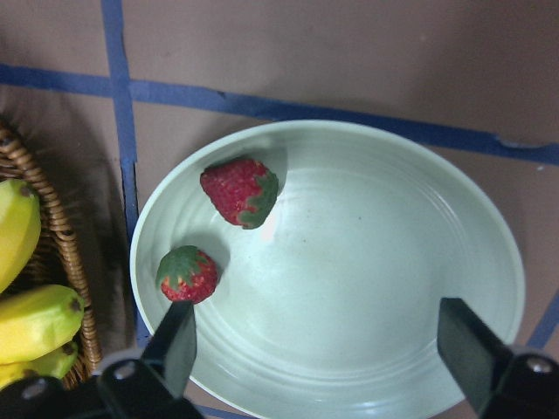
Between pixel (17, 243) and pixel (114, 137), the lens is nearest to pixel (17, 243).
